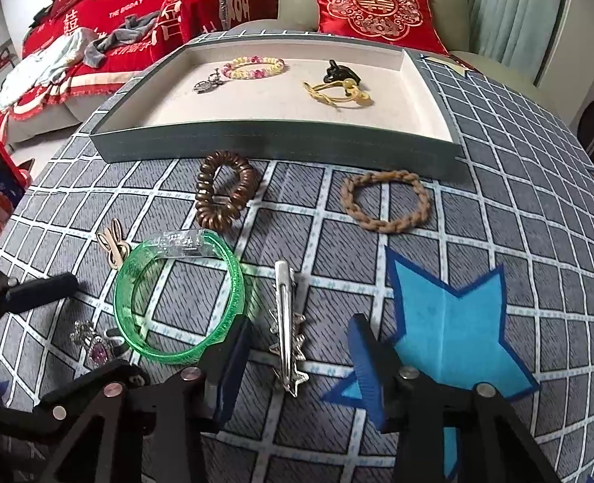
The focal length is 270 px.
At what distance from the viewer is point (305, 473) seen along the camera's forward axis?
0.288ft

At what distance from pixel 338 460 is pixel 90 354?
144mm

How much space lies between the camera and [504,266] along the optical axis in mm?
140

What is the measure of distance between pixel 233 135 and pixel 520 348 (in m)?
0.229

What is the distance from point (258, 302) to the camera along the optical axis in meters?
0.132

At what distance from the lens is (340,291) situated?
0.443ft

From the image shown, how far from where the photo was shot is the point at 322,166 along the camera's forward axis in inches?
7.16

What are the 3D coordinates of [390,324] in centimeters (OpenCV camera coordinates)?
(4.7, 4.1, 12.6)

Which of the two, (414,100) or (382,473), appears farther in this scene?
(414,100)

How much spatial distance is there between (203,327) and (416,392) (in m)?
0.102

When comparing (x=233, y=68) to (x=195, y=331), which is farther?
(x=233, y=68)

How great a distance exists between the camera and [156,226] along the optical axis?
0.518 feet

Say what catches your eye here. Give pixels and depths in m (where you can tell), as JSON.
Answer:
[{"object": "braided tan bracelet", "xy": [387, 203]}, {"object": "silver hair clip", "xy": [289, 328], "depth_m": 0.119}, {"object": "tray", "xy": [279, 143], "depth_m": 0.171}, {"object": "yellow cord tie", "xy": [338, 91]}, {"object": "pink-and-yellow bead bracelet", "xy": [255, 67]}, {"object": "green bangle", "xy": [178, 297]}]

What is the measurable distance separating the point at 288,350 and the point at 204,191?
0.345ft

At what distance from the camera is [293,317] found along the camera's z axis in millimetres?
122

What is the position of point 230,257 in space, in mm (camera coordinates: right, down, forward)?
(-33, 8, 132)

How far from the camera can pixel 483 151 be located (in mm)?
201

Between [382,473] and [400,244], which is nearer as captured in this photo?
[382,473]
